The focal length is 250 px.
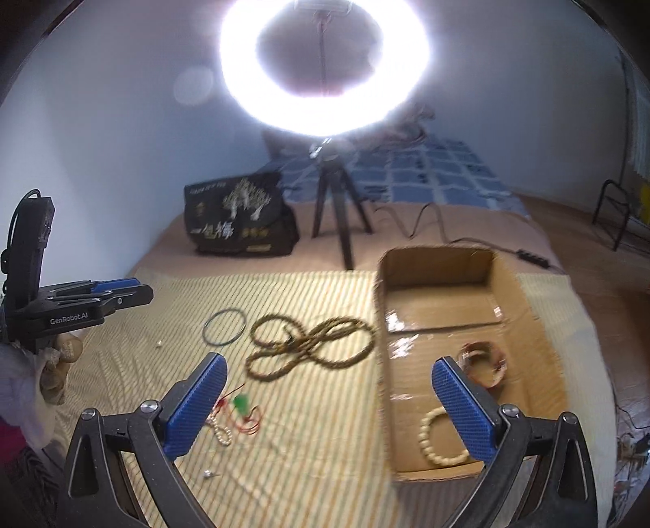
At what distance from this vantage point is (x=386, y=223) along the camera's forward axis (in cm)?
49.3

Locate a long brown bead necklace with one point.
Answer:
[309, 345]

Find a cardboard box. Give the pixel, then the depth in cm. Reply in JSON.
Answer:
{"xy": [438, 260], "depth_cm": 31.0}

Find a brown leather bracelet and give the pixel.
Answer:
[484,361]

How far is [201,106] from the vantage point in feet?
2.104

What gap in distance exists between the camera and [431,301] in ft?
1.012

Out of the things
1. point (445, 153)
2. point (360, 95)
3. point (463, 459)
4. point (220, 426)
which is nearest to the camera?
point (463, 459)

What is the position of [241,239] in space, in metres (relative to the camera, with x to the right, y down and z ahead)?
(-0.158, -0.080, 0.441)

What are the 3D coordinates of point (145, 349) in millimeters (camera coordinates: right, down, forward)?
(-293, 109, 316)

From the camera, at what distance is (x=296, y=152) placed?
108.4 centimetres

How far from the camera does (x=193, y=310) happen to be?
14.59 inches

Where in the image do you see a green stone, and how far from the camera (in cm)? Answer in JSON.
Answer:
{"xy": [241, 402], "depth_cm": 24.6}

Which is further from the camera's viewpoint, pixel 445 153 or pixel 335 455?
pixel 445 153

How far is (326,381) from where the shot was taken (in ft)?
0.839

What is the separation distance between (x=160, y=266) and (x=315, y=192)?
1.504 feet

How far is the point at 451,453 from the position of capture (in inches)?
6.61

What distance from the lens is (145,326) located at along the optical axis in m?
0.352

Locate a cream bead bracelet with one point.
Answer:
(440, 438)

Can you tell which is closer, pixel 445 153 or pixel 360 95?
pixel 360 95

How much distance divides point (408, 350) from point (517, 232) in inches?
15.61

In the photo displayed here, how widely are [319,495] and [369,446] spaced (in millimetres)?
68

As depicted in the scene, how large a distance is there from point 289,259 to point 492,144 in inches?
62.46

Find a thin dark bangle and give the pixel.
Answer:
(224, 326)
